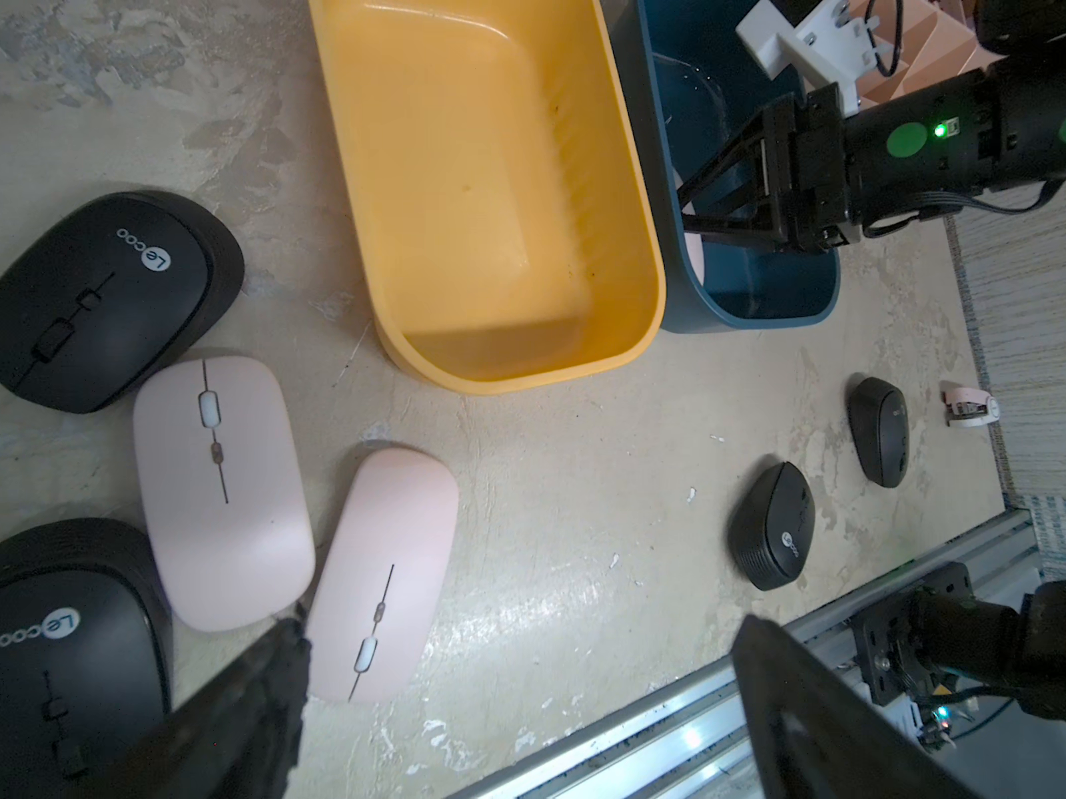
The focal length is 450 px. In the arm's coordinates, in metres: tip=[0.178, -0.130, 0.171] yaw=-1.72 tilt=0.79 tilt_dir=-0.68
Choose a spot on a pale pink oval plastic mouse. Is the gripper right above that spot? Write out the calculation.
Pale pink oval plastic mouse: pixel (372, 611)
Where the gripper would land: (403, 553)
Gap right in the image ≈ -0.013 m
Gap up in the image ≈ -0.024 m
Image right, in the arm's axes = (cos(yaw), sin(yaw)) = (cos(-1.72), sin(-1.72)) = (-0.149, -0.989)
Image up, in the arm's axes = (-sin(yaw), cos(yaw)) = (0.989, -0.149)
Move = gap right * image right + gap up * image up = -0.013 * (-0.149, -0.989) + (-0.024) * (0.989, -0.149) = (-0.022, 0.016) m
Goal = tip + move = (0.178, -0.130) + (-0.022, 0.016) = (0.156, -0.114) m
Distance to move = sqrt((-0.022)^2 + 0.016^2) = 0.027 m
Lined up (within 0.02 m)? 0.027 >= 0.02, so no
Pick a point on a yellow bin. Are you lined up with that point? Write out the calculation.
Yellow bin: pixel (496, 190)
Where the gripper would land: (403, 553)
Gap right in the image ≈ 0.049 m
Gap up in the image ≈ 0.200 m
Image right, in the arm's axes = (cos(yaw), sin(yaw)) = (cos(-1.72), sin(-1.72)) = (-0.149, -0.989)
Image up, in the arm's axes = (-sin(yaw), cos(yaw)) = (0.989, -0.149)
Move = gap right * image right + gap up * image up = 0.049 * (-0.149, -0.989) + 0.200 * (0.989, -0.149) = (0.190, -0.078) m
Goal = tip + move = (0.178, -0.130) + (0.190, -0.078) = (0.368, -0.208) m
Distance to move = sqrt(0.190^2 + (-0.078)^2) = 0.205 m
Lined up (within 0.02 m)? 0.205 >= 0.02, so no
